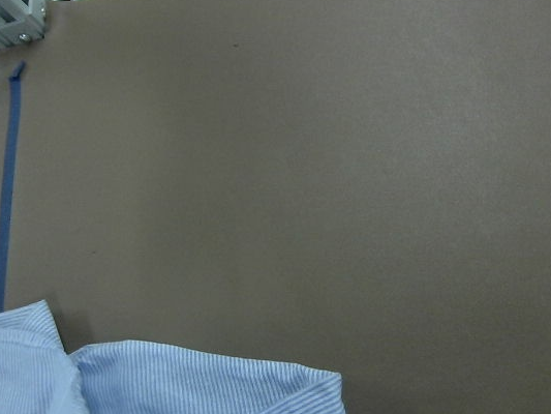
Identify the one closer to the camera: pixel column 431, row 213 or pixel column 197, row 169.
a. pixel column 431, row 213
b. pixel column 197, row 169
Answer: a
Now find how far pixel column 431, row 213 is from pixel column 377, row 408.
a. 11 centimetres
b. 112 centimetres
c. 52 centimetres
d. 24 centimetres
Answer: a
Which has more distance from the camera: pixel column 465, row 105 or pixel column 377, row 408?
a. pixel column 465, row 105
b. pixel column 377, row 408
Answer: a
Who's closer to the camera, pixel column 247, row 390 or pixel column 167, row 213?
a. pixel column 167, row 213
b. pixel column 247, row 390
Answer: b
Guess how far pixel column 383, row 406 is from the lens.
a. 25 centimetres
b. 108 centimetres
c. 12 centimetres
d. 52 centimetres
Answer: a
How far would I have to move to get from pixel column 383, row 406 to pixel column 247, row 390 in a straight line?
a. 10 centimetres
b. 5 centimetres
c. 7 centimetres
Answer: c
